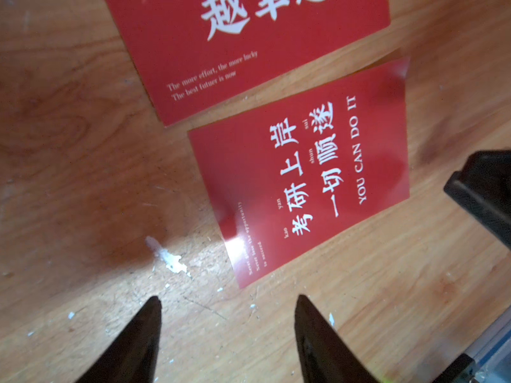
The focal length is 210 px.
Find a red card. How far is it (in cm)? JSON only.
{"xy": [304, 162], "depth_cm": 13.1}
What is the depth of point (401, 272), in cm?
19.2
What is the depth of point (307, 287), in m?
0.154
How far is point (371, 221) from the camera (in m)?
0.163
